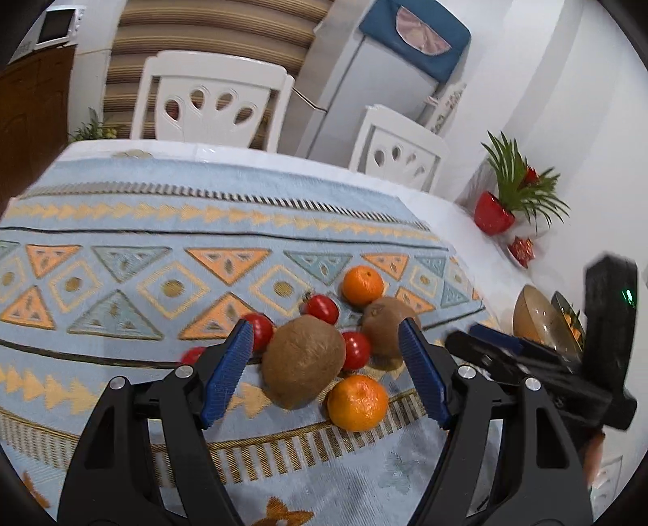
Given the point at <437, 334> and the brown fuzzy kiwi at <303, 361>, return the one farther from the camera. The farther one is the point at <437, 334>.
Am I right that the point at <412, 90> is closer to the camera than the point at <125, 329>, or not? nope
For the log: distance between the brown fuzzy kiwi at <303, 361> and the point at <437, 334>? About 19.6 cm.
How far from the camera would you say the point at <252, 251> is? The depth is 23.8 cm.
